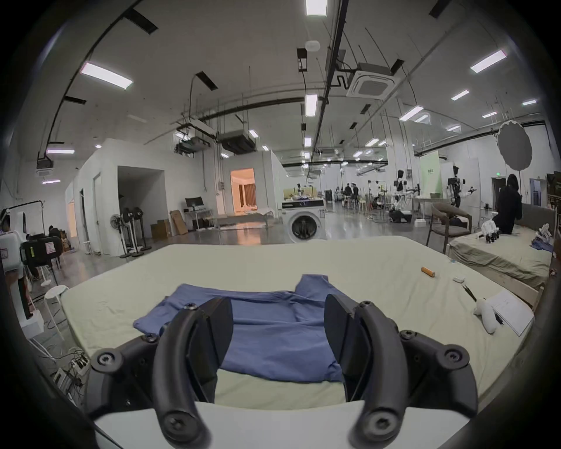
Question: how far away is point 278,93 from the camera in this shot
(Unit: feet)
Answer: About 17.7ft.

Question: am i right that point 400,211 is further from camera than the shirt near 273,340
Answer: Yes.

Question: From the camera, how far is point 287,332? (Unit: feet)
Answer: About 1.2ft.

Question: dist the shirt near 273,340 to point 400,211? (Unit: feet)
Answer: About 16.8ft.

